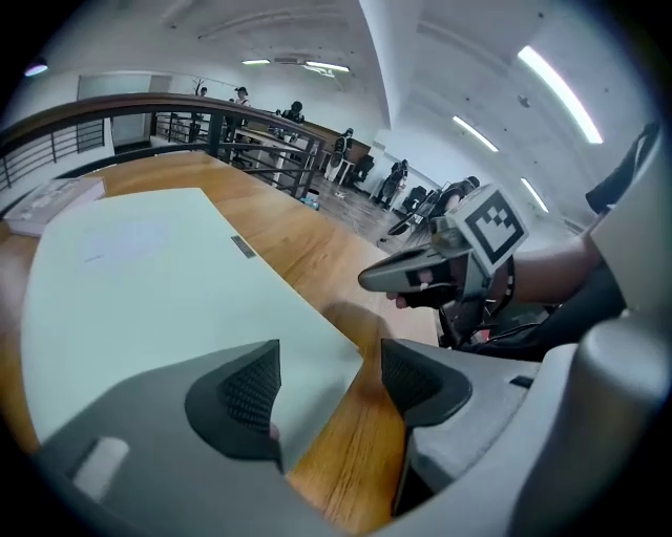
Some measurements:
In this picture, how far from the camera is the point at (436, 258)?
From the viewpoint of this photo, the point at (436, 258) is 5.6 in away.
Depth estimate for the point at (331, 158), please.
From the viewpoint of this photo, the point at (331, 158) is 169.2 in away.
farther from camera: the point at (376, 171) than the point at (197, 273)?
yes
